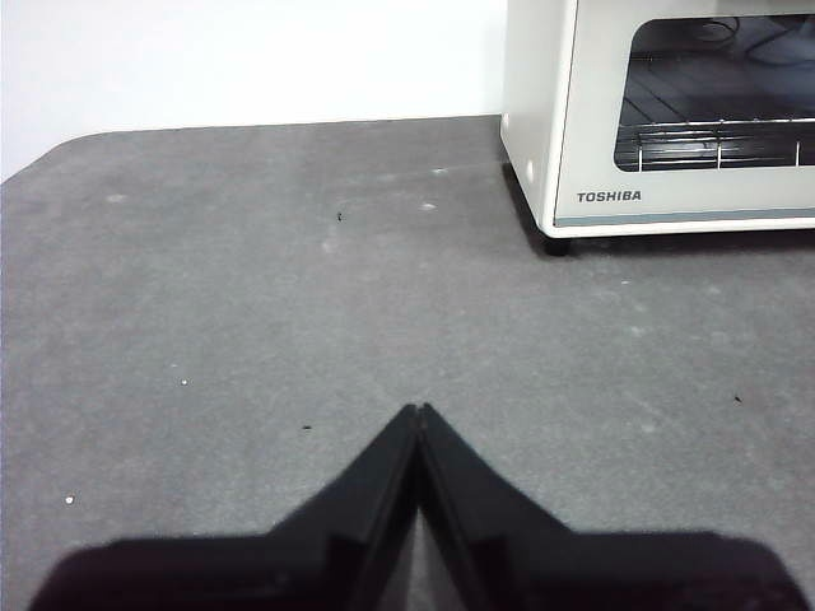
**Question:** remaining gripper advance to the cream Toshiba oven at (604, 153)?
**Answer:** The approach depth from the fingertips to the cream Toshiba oven at (604, 153) is about 0.270 m.

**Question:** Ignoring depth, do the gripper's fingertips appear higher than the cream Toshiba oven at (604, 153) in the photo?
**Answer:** No.

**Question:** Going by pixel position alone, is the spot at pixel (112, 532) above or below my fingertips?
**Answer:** The spot at pixel (112, 532) appears below the fingertips in the camera image.

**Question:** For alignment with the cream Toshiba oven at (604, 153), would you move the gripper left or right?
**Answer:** Measured against the claw, the cream Toshiba oven at (604, 153) lies right.

